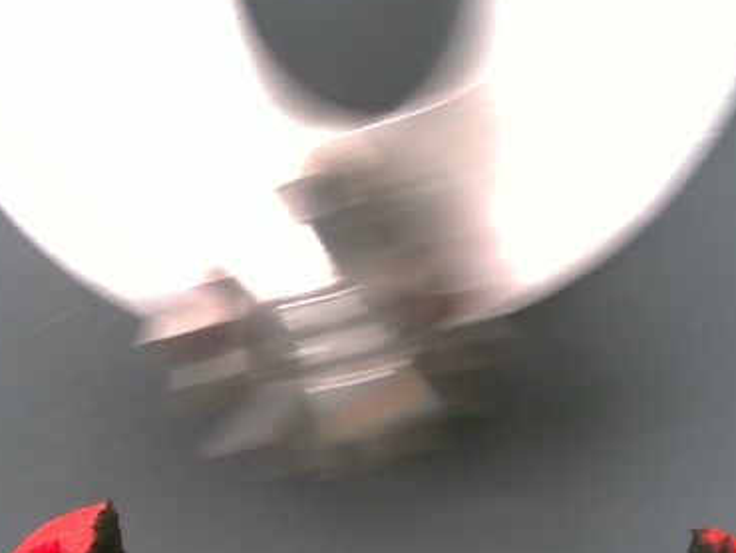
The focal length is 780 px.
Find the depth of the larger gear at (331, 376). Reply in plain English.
The distance between the lens and the larger gear at (331, 376) is 6.6in.

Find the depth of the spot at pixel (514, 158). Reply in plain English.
The distance between the lens and the spot at pixel (514, 158) is 6.1in.

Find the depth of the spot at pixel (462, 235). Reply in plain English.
The distance between the lens and the spot at pixel (462, 235) is 6.2in.

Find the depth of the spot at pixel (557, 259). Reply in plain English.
The distance between the lens and the spot at pixel (557, 259) is 6.5in.

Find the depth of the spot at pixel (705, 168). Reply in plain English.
The distance between the lens and the spot at pixel (705, 168) is 6.5in.

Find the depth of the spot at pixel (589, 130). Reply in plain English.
The distance between the lens and the spot at pixel (589, 130) is 6.1in.

